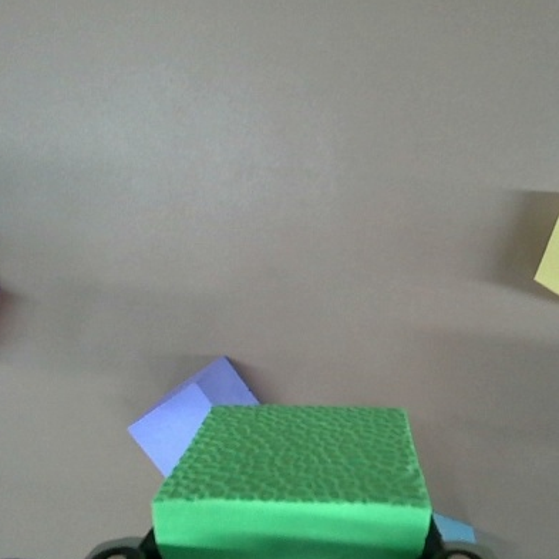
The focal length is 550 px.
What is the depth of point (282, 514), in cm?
11.4
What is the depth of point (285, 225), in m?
0.38
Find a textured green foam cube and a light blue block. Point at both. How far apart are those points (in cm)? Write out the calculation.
Textured green foam cube: at (295, 511), depth ≈ 11.4 cm
Light blue block: at (165, 430), depth ≈ 35.7 cm
Offset across the image ≈ 10.7 cm
Depth offset = 35.7 - 11.4 = 24.3 cm
Distance = √(offset across the image² + depth offset²) = √(10.7² + 24.3²) = 26.6 cm
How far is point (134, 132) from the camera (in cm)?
37.6
